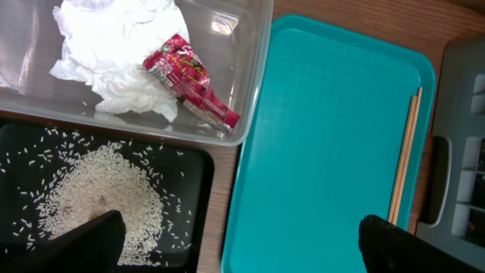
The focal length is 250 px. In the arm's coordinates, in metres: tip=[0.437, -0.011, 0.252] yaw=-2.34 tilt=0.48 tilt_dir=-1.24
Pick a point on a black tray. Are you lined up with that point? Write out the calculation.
Black tray: pixel (20, 133)
Spot straight below the gripper: (200, 155)
Gap right in the image ≈ -0.217 m
Gap up in the image ≈ 0.028 m
Image right, in the arm's axes = (cos(yaw), sin(yaw)) = (cos(-2.34), sin(-2.34)) = (-0.696, -0.718)
Image up, in the arm's axes = (-sin(yaw), cos(yaw)) = (0.718, -0.696)
Move = gap right × image right + gap up × image up = -0.217 × (-0.696, -0.718) + 0.028 × (0.718, -0.696) = (0.171, 0.136) m
New position = tip + move = (0.437, -0.011) + (0.171, 0.136) = (0.608, 0.125) m
Distance to move = √(0.171² + 0.136²) = 0.218 m
Lined up (within 0.02 m)? 0.218 ≥ 0.02, so no
